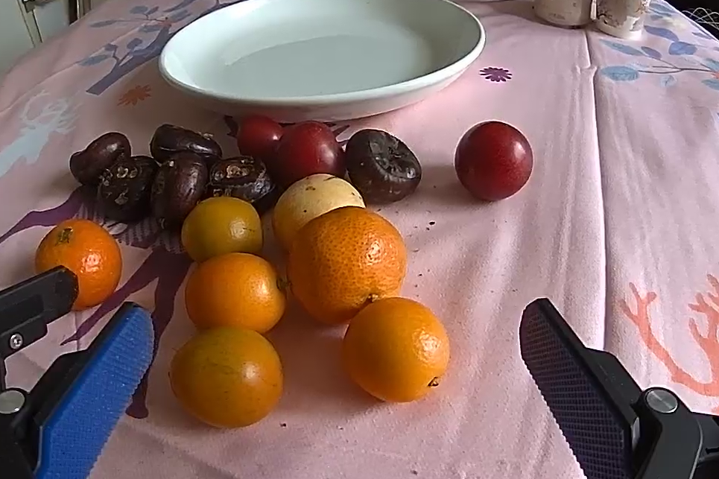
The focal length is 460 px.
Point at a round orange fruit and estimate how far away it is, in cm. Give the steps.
Location: (349, 255)
Endpoints: (293, 291), (397, 231)
Span in the image = √((397 − 293)² + (291 − 231)²) = 120 px
Physical span ≈ 4.5 cm
Depth = focal length × physical span / span in the image = 460 × 4.5 / 120 = 17.2 cm
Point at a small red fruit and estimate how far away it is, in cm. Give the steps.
Location: (494, 157)
Endpoints: (465, 133), (521, 188)
Span in the image = √((521 − 465)² + (188 − 133)²) = 78 px
Physical span ≈ 4.0 cm
Depth = focal length × physical span / span in the image = 460 × 4.0 / 78 = 23.6 cm
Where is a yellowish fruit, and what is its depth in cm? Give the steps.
Location: (317, 194)
Endpoints: (273, 228), (348, 182)
Span in the image = √((348 − 273)² + (228 − 182)²) = 88 px
Physical span ≈ 4.0 cm
Depth = focal length × physical span / span in the image = 460 × 4.0 / 88 = 20.9 cm
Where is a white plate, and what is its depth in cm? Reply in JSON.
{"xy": [317, 53], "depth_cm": 38.4}
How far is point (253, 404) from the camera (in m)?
0.133
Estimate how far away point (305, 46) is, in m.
0.399
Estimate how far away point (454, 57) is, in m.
0.339
